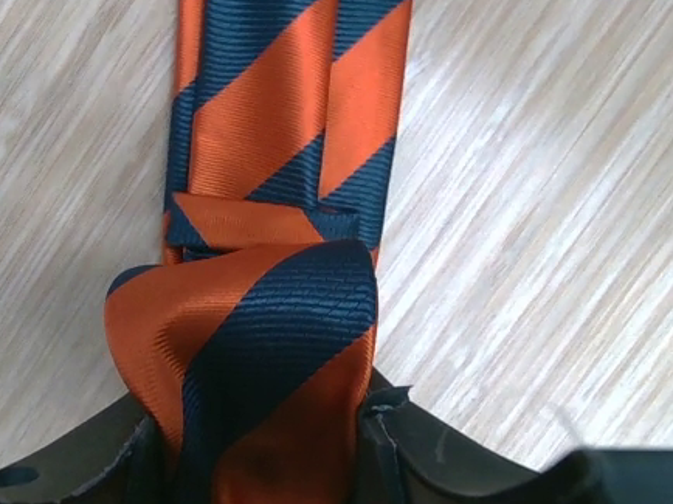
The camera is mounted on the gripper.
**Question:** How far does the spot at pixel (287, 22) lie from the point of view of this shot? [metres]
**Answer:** 0.143

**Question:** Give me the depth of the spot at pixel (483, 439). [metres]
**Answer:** 0.175

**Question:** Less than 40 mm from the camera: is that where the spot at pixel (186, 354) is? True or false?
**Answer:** False

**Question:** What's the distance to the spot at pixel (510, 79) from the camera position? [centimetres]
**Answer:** 16.4

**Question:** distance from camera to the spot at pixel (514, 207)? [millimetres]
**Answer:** 168

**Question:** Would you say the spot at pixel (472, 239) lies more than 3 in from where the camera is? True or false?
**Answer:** True

